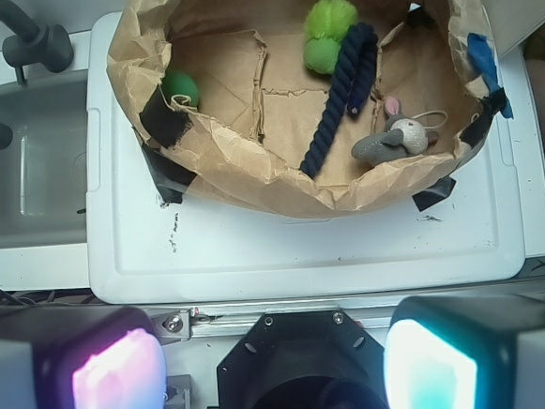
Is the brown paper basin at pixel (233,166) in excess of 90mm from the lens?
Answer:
Yes
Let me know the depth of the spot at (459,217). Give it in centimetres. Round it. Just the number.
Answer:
28
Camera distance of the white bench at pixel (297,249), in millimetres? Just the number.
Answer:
278
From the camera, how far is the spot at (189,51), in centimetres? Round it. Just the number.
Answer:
30
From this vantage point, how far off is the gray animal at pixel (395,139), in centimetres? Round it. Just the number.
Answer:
24
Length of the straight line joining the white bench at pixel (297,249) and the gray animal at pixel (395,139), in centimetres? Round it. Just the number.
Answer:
12
